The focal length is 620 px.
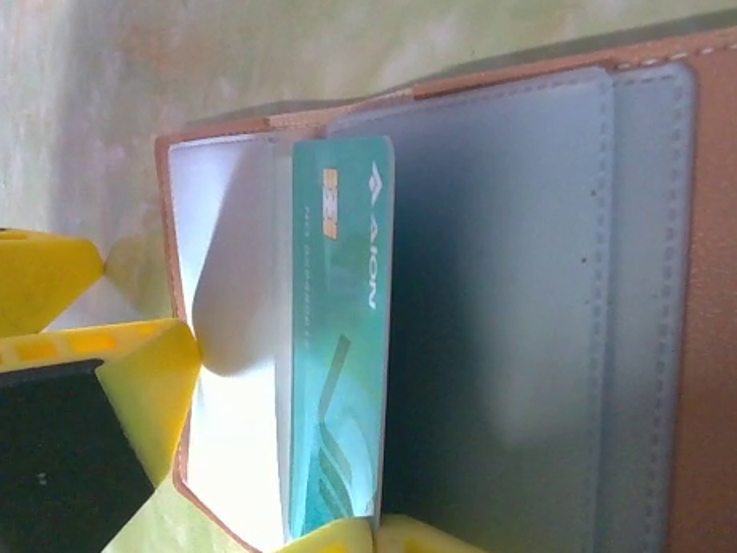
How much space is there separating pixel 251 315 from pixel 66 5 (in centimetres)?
20.0

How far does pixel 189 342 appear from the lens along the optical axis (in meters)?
0.162

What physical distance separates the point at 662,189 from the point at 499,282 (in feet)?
0.085

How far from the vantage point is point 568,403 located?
85 mm

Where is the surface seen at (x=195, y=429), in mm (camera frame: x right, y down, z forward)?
(-51, 45, 181)

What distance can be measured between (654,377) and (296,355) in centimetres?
6.1

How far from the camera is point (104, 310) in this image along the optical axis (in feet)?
0.797

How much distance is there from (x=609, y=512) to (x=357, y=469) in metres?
0.037

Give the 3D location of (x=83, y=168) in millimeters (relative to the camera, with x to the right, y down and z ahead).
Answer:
(-118, -45, 257)

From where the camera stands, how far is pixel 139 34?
0.674 feet

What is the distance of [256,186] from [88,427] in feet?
0.210

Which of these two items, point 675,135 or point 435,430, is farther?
point 435,430

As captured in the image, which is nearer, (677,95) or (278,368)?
(677,95)

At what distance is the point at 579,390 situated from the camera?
0.083m

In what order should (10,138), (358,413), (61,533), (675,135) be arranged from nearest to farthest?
(675,135), (358,413), (61,533), (10,138)

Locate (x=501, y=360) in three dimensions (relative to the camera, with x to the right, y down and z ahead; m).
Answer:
(0.020, 0.013, 0.093)

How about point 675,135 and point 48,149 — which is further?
point 48,149

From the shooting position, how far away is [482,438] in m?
0.096

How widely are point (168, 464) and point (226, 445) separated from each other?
0.073ft

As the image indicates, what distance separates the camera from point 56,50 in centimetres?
28.2

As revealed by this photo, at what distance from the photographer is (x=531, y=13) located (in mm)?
91

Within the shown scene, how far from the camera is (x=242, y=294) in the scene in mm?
153

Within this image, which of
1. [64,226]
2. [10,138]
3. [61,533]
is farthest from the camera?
[10,138]
